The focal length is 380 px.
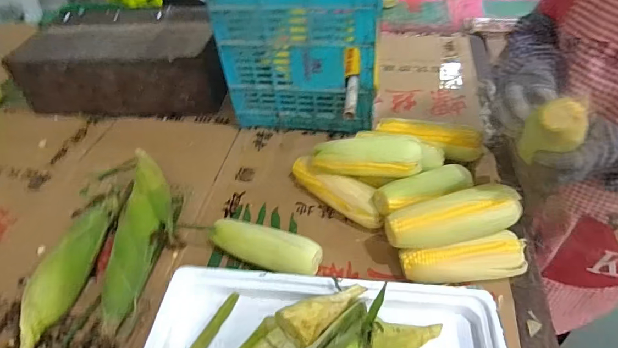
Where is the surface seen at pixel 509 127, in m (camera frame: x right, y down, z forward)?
(0.290, -0.068, 0.565)

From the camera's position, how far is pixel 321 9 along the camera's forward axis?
66.7cm

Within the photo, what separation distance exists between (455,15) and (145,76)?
1.01 m

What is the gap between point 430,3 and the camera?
1370mm

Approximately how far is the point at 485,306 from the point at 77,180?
0.78 metres

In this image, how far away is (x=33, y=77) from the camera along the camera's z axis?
3.058 feet

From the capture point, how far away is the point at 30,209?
753 mm

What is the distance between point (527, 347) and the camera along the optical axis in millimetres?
545

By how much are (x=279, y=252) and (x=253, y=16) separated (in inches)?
16.63

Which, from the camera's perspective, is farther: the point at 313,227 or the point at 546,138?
the point at 313,227

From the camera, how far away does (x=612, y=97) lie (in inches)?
22.18

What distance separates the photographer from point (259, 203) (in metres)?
0.74

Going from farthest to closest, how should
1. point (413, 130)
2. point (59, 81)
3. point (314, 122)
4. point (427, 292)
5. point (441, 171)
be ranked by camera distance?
point (59, 81), point (314, 122), point (413, 130), point (441, 171), point (427, 292)

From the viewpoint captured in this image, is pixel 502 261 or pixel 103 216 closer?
pixel 502 261

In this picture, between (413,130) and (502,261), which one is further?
(413,130)

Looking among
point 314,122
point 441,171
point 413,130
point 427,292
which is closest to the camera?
point 427,292

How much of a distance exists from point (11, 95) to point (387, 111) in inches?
40.05

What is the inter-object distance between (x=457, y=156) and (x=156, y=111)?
719mm

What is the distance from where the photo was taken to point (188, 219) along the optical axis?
721 millimetres

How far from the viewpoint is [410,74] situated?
1.04 meters

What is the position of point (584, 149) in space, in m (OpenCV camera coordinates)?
(0.342, -0.031, 0.489)

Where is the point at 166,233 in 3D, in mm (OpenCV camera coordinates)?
(-246, 102, 656)

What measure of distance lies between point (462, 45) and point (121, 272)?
1.03 meters
